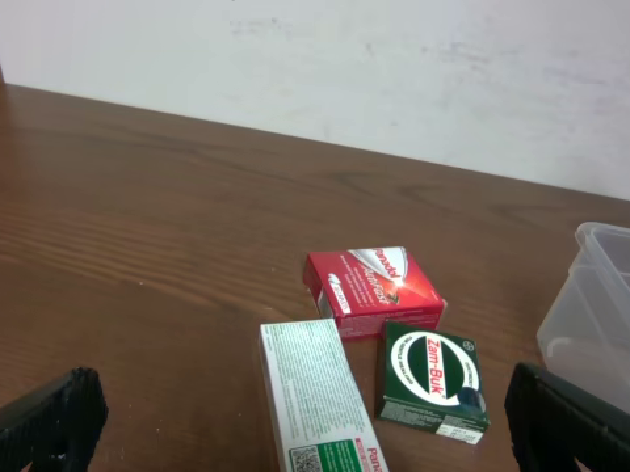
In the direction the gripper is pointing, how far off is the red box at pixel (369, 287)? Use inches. 8.0 in
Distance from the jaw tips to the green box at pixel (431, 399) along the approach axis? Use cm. 11.4 cm
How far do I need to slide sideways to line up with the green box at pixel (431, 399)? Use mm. right 80 mm
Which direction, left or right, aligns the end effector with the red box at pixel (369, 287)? right
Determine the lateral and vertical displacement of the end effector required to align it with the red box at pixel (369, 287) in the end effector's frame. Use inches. right 2.1 in and down 4.1 in
